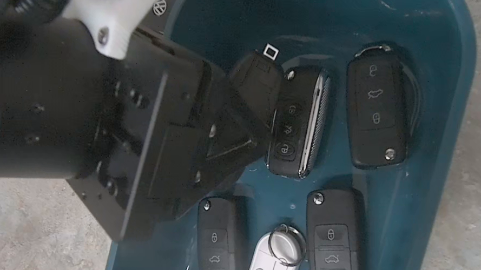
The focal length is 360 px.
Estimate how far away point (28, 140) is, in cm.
12.2
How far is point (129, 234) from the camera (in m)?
0.137
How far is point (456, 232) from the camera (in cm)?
21.3
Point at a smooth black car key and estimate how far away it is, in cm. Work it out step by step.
Position in the image: (221, 220)
Edges: (198, 251), (246, 249)
Apparent span = √((246 - 198)² + (251 - 249)²) = 48 px
Real span ≈ 3.4 cm
Depth = focal length · real span / apparent span = 360 · 3.4 / 48 = 25.5 cm
